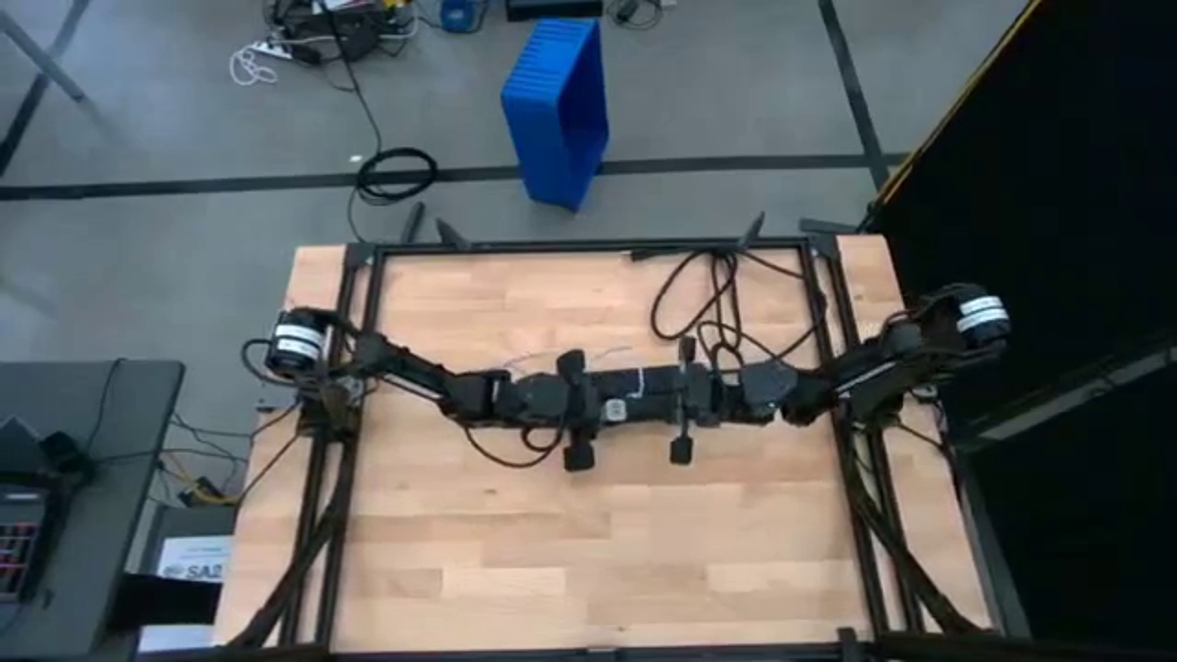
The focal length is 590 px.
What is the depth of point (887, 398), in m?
0.880
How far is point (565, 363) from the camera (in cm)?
94.2
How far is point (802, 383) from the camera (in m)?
0.823
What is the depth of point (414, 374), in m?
0.751
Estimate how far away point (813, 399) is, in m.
0.807
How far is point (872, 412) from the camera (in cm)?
89.7
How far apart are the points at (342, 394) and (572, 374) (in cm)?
36.5
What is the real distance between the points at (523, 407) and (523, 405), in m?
0.004
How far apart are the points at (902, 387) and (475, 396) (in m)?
0.609
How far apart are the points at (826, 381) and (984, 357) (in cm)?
18.3
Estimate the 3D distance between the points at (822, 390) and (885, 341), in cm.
11.1
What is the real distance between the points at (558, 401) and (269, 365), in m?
0.357
